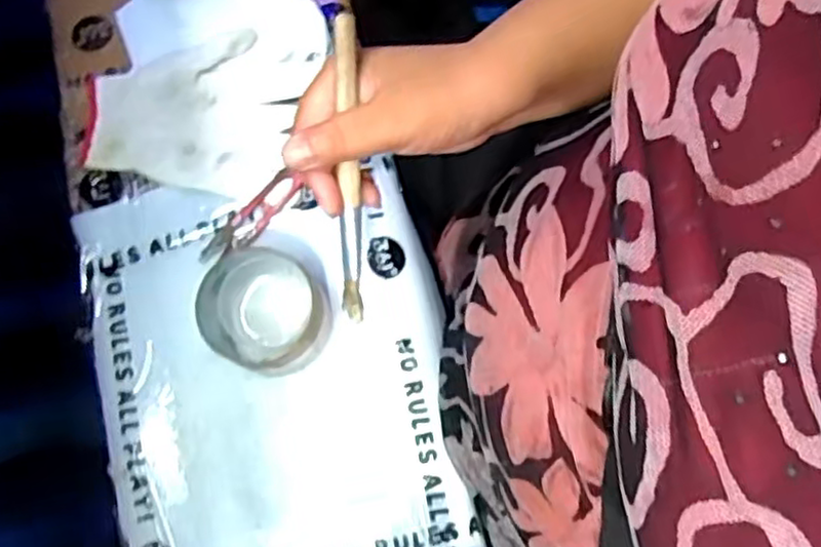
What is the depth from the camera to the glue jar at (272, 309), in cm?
50.4
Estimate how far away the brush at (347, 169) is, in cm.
36.3
